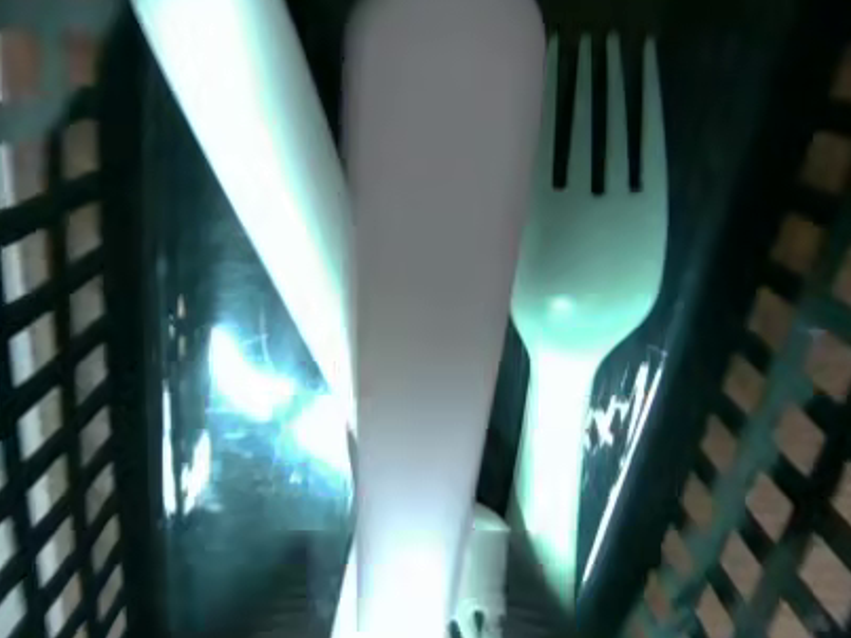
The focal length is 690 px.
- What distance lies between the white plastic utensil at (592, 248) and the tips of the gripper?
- 6.4 centimetres
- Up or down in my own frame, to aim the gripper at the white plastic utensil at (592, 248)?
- up
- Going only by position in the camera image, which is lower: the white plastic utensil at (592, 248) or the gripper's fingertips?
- the gripper's fingertips
